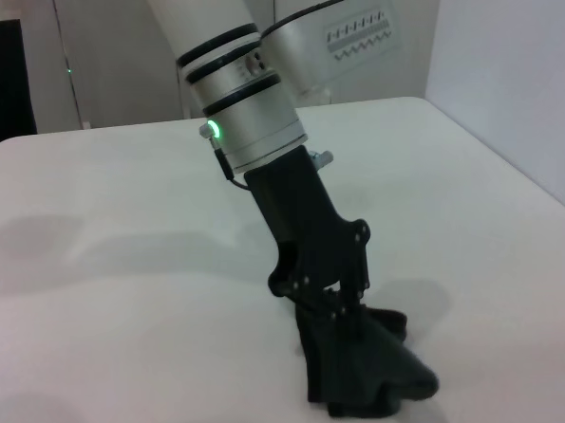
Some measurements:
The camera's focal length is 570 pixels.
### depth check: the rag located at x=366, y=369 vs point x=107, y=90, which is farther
point x=107, y=90

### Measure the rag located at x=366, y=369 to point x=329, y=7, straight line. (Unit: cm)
approximately 22.2 centimeters

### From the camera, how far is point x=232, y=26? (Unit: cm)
approximately 33.6 centimeters

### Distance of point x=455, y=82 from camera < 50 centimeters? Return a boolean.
false

